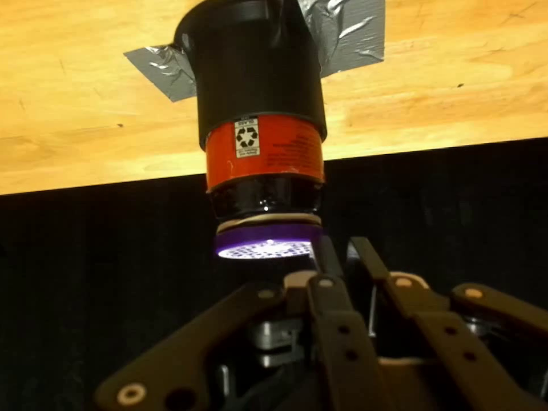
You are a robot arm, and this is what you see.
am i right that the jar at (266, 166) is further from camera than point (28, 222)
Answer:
no
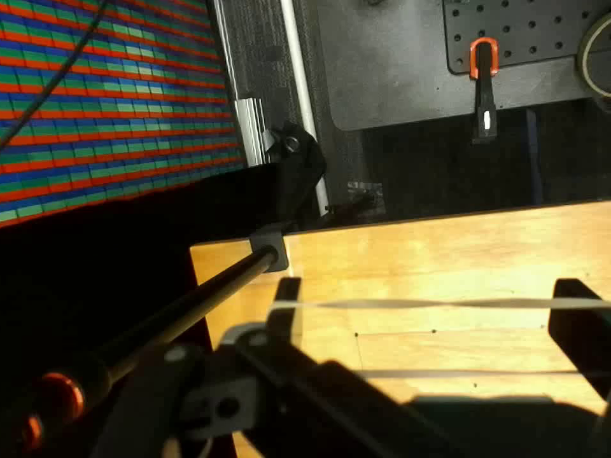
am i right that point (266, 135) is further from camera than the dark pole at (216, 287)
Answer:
yes
